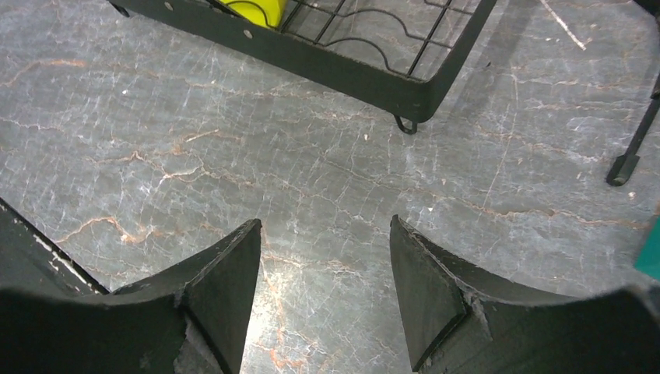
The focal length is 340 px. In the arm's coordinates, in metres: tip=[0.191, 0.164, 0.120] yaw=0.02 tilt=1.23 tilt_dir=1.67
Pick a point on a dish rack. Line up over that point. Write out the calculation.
Dish rack: at (384, 50)
Where the gripper would land: (357, 258)
Offset right in the picture ≈ 0.030 m
Offset up in the picture ≈ 0.185 m
Picture right, in the arm's axes = (cos(yaw), sin(yaw)) = (cos(0.02), sin(0.02)) = (1.000, 0.020)
Picture up, in the arm's axes = (-sin(yaw), cos(yaw)) = (-0.020, 1.000)
Move = offset right × picture right + offset up × picture up = 0.030 × (1.000, 0.020) + 0.185 × (-0.020, 1.000) = (0.026, 0.186) m
Target = tip + move = (0.191, 0.164) + (0.026, 0.186) = (0.217, 0.350) m
Length of the move = √(0.026² + 0.186²) = 0.188 m
Lined up already (within 0.02 m)? 0.188 ≥ 0.02, so no
